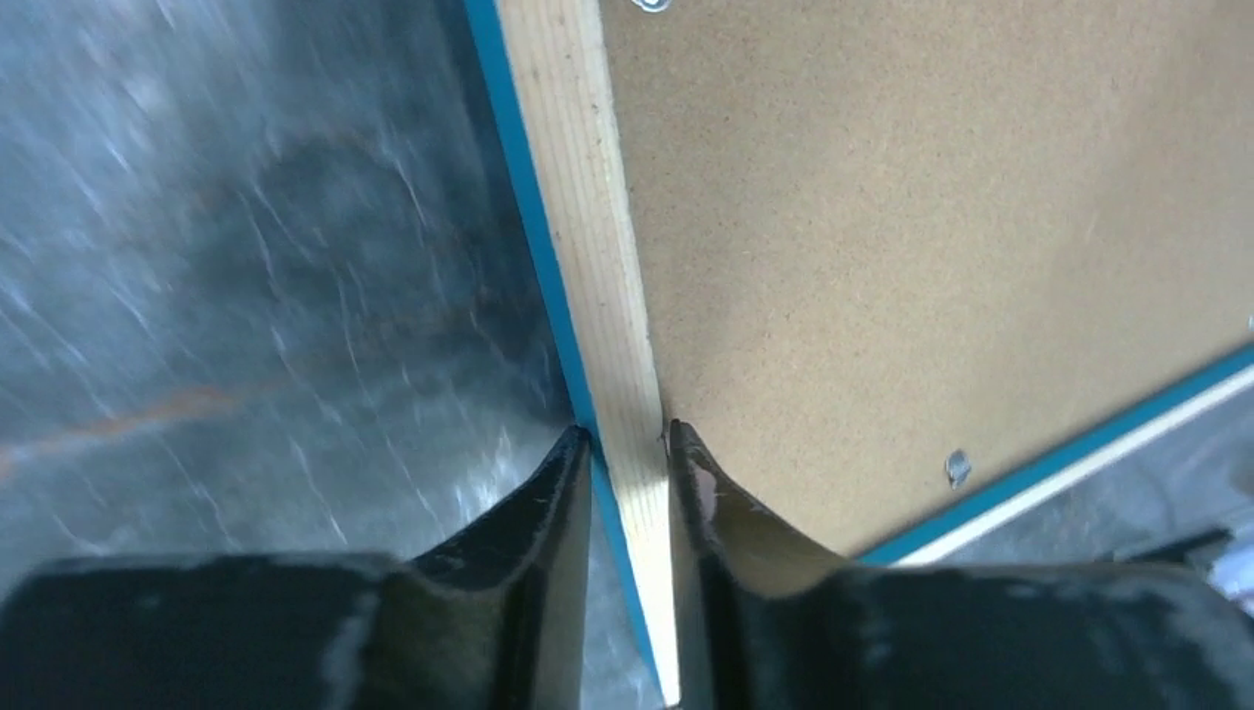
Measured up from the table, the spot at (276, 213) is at 0 cm.
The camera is 11 cm above the table.
